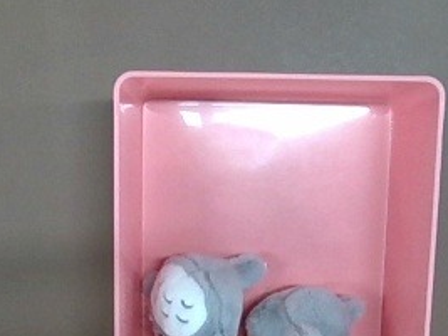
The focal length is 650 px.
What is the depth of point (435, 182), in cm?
48.0
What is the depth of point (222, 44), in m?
0.561
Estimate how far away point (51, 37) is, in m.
0.561
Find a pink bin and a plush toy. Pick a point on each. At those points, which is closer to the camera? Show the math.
Pink bin: pixel (307, 172), depth ≈ 57.6 cm
Plush toy: pixel (299, 326), depth ≈ 51.9 cm
Comparison: 51.9 < 57.6
Closer to the camera: plush toy
